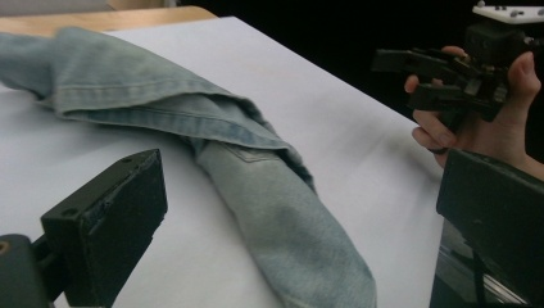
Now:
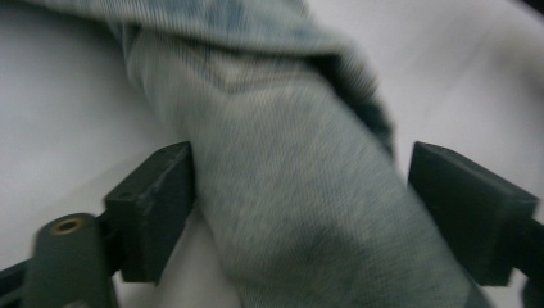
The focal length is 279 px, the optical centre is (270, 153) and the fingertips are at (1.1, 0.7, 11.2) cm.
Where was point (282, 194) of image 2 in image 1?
[268, 198]
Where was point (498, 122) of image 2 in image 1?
[387, 181]
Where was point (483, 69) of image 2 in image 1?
[379, 154]
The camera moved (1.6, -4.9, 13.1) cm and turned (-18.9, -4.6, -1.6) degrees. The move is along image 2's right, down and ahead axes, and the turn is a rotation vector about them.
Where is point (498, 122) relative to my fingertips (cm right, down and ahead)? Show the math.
Match in image 1: (387, 181)
Lens distortion: small
With the camera's turn undone = (387, 181) rotated by (18.9, 4.6, 1.6) degrees = (418, 91)
Parallax in x = 418 − 498 = -80 px
Pixels from centre = 418 − 270 = 148 px
Depth = (focal length × move right − pixels from centre × move ahead) / parallax = (279 × 1.6 − 148 × 13.1) / (-80) = (446.4 − 1938.8) / (-80) = -1492.4 / (-80) = 18.7 cm
Right of the camera ≈ 15.5 cm
Down from the camera ≈ -2.1 cm
Offset = (right, down, depth) − fingertips = (15.5, -2.1, 18.7) − (1.1, 0.7, 11.2) = (14.4, -2.8, 7.5) cm
Would closing now pinch that exact spot? no
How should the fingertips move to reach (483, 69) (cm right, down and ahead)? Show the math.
Match in image 1: (379, 154)
Lens distortion: small
With the camera's turn undone = (379, 154) rotated by (18.9, 4.6, 1.6) degrees = (414, 61)
Parallax in x = 414 − 483 = -69 px
Pixels from centre = 414 − 270 = 144 px
Depth = (focal length × move right − pixels from centre × move ahead) / parallax = (279 × 1.6 − 144 × 13.1) / (-69) = (446.4 − 1886.4) / (-69) = -1440 / (-69) = 20.9 cm
Right of the camera = (x − centre x) × depth / focal length = (483 − 270) × 20.9 / 279 = 16.0 cm
Down from the camera = (y − centre y) × depth / focal length = (69 − 153) × 20.9 / 279 = -6.3 cm
Offset = (right, down, depth) − fingertips = (16.0, -6.3, 20.9) − (1.1, 0.7, 11.2) = (14.9, -7.0, 9.7) cm
Would closing now pinch that exact spot? no
